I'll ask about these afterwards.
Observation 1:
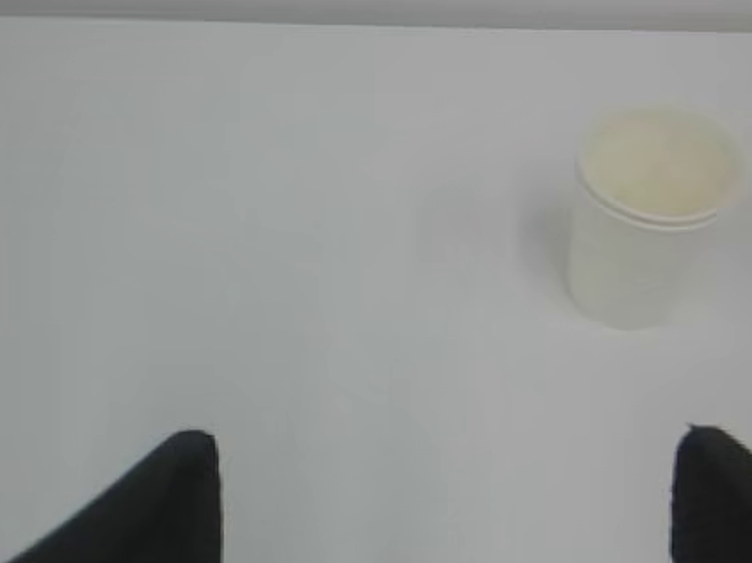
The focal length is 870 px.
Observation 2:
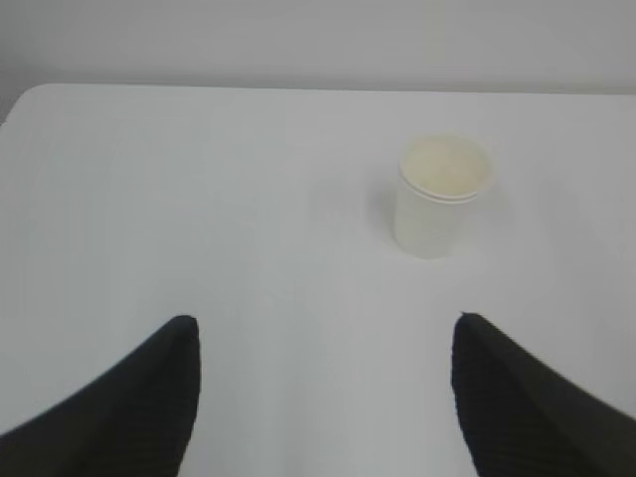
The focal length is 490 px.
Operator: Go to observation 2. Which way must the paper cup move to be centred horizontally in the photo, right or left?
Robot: left
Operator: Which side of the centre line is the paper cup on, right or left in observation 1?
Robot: right
